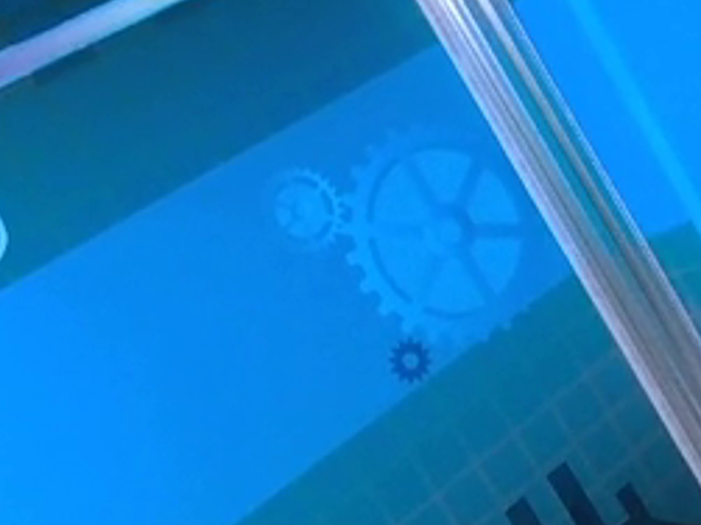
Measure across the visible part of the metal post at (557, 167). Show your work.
True size ≈ 5.4 cm
Edges: (526, 186), (591, 149)
Size in the image = √((591 − 526)² + (186 − 149)²) = 75 px
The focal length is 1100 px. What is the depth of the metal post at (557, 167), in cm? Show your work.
Depth = focal length × true size / size in the image = 1100 × 5.4 / 75 = 79.2 cm
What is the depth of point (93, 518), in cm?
63.2
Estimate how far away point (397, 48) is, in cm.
75.6
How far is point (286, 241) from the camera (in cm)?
70.5
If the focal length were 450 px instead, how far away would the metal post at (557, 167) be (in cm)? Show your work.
Depth = focal length × true size / size in the image = 450 × 5.4 / 75 = 32.4 cm
